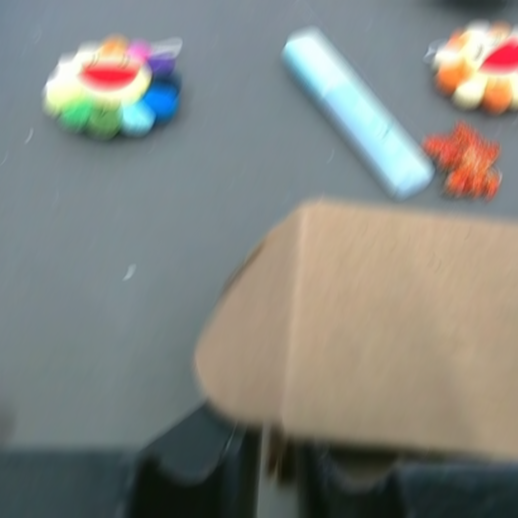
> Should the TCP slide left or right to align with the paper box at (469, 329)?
Right
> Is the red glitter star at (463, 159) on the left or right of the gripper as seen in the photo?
Right
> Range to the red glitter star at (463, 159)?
257 mm
